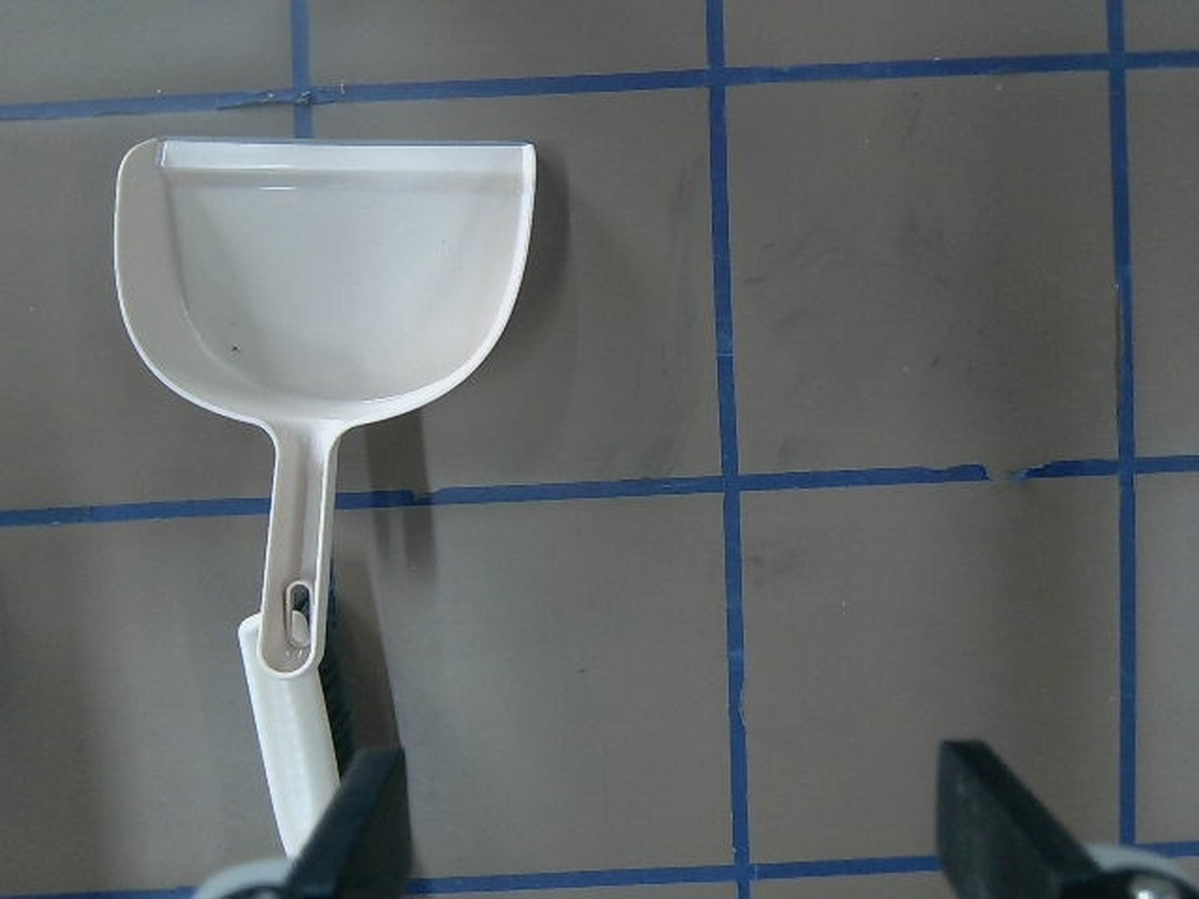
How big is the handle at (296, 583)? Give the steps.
Actual size ≈ 12.5 cm
Endpoints: (292, 675), (305, 429)
Size in the image = √((305 − 292)² + (675 − 429)²) = 246 px
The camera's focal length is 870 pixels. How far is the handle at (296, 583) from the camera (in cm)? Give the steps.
Depth = focal length × actual size / size in the image = 870 × 12.5 / 246 = 44.2 cm
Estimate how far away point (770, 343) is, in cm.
51.2
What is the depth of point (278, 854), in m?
0.528
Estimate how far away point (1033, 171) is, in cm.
50.6
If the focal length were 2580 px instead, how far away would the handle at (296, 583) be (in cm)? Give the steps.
Depth = focal length × actual size / size in the image = 2580 × 12.5 / 246 = 131.1 cm
